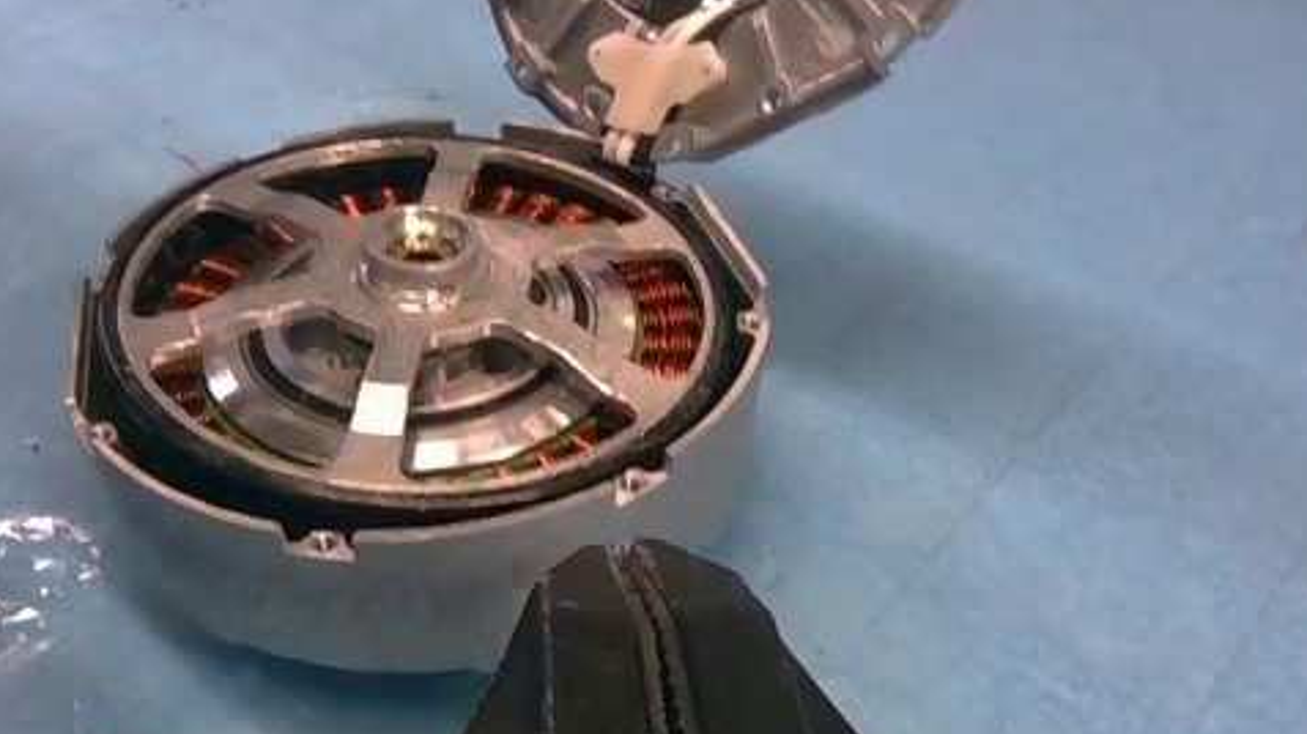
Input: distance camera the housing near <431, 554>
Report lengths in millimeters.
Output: Depth: 126 millimeters.
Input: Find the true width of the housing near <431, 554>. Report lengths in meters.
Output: Around 0.092 meters across.
